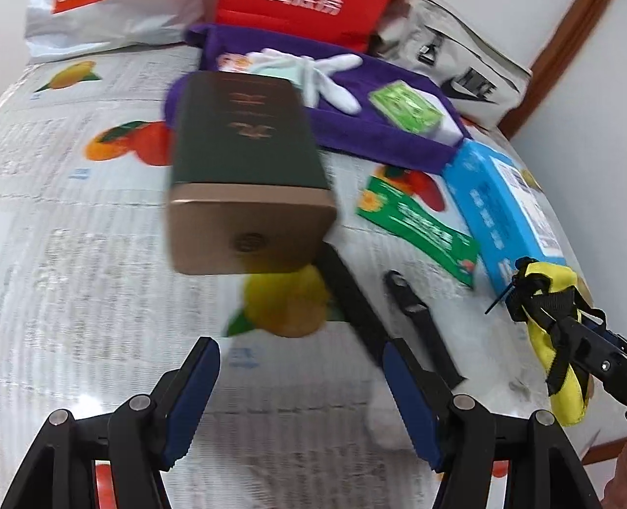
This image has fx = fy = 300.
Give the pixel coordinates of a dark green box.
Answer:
(x=243, y=156)
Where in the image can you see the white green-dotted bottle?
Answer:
White green-dotted bottle not visible
